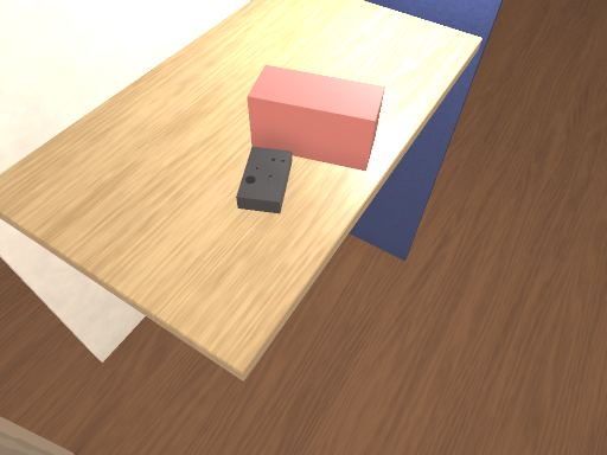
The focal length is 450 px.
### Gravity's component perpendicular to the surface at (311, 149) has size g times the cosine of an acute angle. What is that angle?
~90 degrees

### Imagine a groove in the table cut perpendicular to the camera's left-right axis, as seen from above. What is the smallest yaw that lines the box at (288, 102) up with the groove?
~76 degrees

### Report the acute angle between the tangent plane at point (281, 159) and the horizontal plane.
~0 degrees

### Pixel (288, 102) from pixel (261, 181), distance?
~5.0 in

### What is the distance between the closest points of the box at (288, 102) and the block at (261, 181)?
~0.6 in

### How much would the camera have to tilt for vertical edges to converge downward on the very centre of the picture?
~37 degrees

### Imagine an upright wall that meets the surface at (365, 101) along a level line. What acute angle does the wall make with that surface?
~90 degrees

